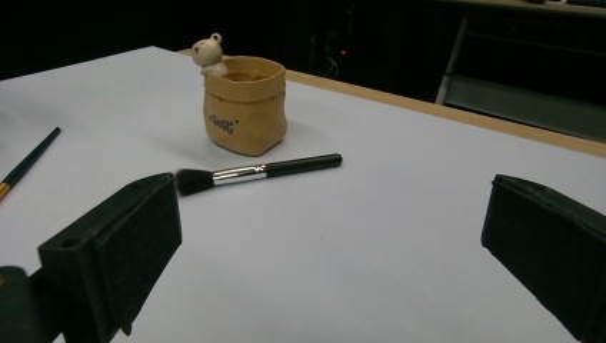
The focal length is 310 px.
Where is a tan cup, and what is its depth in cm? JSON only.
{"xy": [245, 95], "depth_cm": 26.8}
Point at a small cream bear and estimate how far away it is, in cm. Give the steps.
Location: (207, 52)
Edges: (205, 39), (211, 71)
Apparent size = √((211 - 205)² + (71 - 39)²) = 33 px
Real size ≈ 2.7 cm
Distance from the camera = focal length · real size / apparent size = 310 · 2.7 / 33 = 25.4 cm
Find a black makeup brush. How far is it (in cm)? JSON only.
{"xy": [195, 180], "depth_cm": 25.3}
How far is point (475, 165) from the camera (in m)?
0.30
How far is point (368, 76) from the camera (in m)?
1.86
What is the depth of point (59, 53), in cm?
86.5
